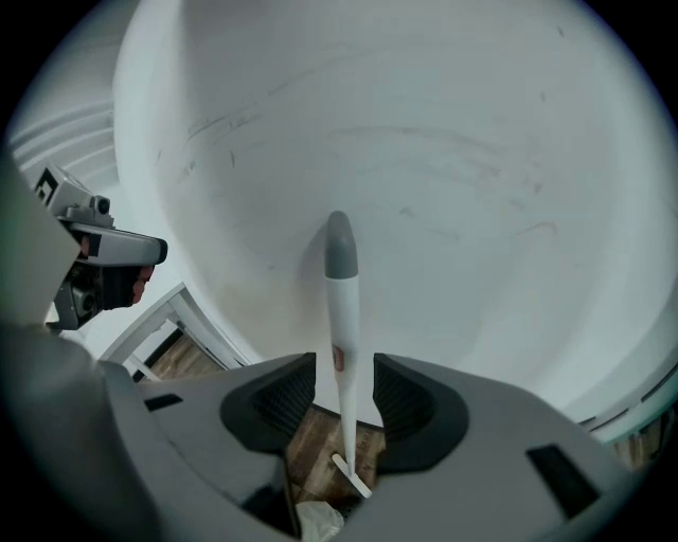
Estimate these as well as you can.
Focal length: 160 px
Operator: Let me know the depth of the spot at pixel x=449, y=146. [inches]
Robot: Close to 2.4 in.
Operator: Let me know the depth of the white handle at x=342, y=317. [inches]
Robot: Close to 4.1 in.
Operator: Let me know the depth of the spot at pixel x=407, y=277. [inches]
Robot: Close to 4.5 in.
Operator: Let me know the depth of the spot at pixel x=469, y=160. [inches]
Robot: Close to 2.3 in.
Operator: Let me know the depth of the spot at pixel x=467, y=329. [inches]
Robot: Close to 4.5 in.
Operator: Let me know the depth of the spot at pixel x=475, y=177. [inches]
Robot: Close to 2.5 in.
